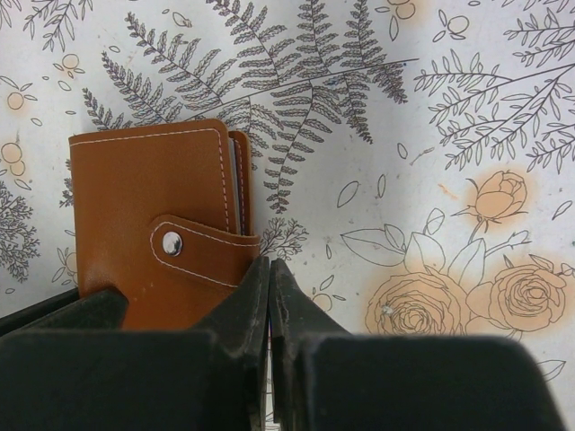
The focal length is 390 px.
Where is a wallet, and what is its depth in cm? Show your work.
Position in the image: (166, 241)
Edges: (75, 236), (250, 218)
Apparent size = √((250 - 75)² + (236 - 218)²) = 176 px
Actual size ≈ 7.1 cm
Depth = focal length × actual size / apparent size = 390 × 7.1 / 176 = 15.7 cm
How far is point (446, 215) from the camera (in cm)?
14.8
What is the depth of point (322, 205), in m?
0.16
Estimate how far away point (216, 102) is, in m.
0.16
